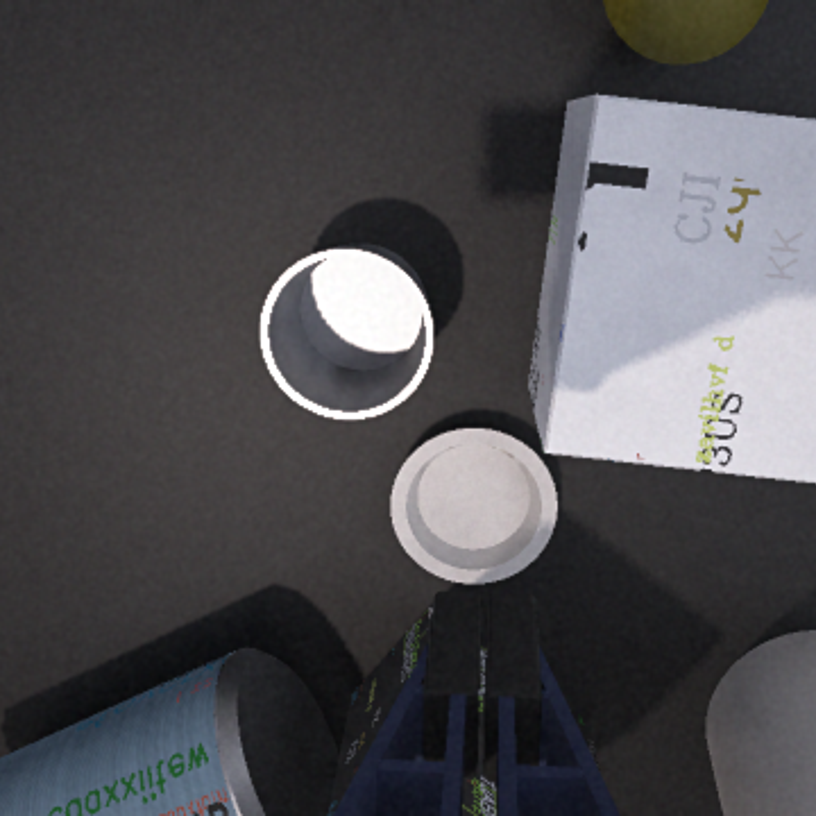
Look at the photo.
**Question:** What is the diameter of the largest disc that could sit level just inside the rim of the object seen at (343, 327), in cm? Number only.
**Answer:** 4.2

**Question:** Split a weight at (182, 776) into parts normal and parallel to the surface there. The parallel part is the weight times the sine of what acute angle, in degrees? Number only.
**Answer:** 42

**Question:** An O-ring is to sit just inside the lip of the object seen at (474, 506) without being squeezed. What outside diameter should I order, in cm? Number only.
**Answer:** 4.1

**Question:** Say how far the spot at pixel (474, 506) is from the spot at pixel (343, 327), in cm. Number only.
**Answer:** 6.9

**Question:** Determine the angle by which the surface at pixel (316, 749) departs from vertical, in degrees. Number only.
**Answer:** 0

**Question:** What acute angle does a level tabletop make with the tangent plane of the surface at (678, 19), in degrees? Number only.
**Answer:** 38

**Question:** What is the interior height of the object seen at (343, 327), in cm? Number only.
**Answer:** 3.7

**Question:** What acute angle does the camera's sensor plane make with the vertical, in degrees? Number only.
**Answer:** 74

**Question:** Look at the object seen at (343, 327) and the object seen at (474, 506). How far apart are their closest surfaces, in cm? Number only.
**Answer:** 2.2

